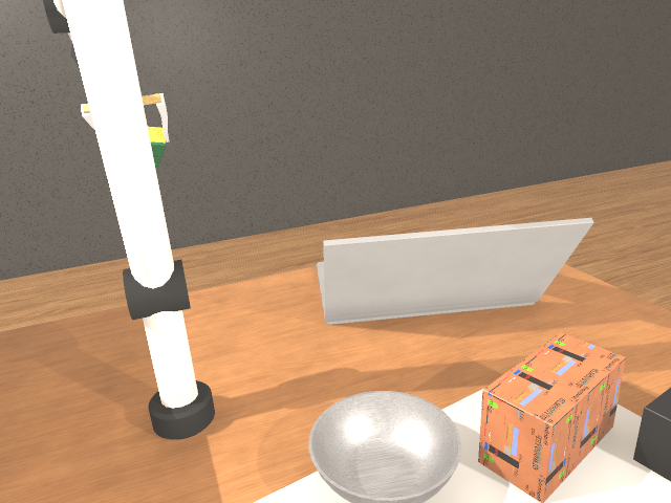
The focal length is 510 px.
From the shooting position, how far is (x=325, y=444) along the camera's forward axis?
508 mm

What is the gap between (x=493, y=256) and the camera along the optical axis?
671 millimetres

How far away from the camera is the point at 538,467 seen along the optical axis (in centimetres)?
45.3

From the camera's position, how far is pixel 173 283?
512 mm

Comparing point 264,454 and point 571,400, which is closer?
point 571,400

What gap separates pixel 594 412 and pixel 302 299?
49.4 cm

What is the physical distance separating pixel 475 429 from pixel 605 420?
0.131 metres

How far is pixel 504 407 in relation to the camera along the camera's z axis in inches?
18.24

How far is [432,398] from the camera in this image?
608 mm

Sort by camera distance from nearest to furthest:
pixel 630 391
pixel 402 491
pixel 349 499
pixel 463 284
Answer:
pixel 349 499 < pixel 402 491 < pixel 630 391 < pixel 463 284

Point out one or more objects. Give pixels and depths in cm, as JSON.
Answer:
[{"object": "bowl", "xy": [385, 447], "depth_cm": 53.1}, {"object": "laptop", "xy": [444, 269], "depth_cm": 68.6}, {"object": "box", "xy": [549, 413], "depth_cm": 44.2}]

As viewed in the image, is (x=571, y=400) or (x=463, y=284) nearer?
(x=571, y=400)

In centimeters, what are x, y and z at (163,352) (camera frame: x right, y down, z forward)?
(-18.3, 10.7, 53.7)

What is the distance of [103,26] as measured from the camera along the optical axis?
0.371 metres

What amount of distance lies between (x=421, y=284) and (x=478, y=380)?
0.497 ft

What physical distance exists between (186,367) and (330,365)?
20.5 cm

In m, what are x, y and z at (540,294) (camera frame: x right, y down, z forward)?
(0.317, 0.067, 0.783)

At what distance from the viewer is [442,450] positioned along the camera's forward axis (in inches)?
19.54
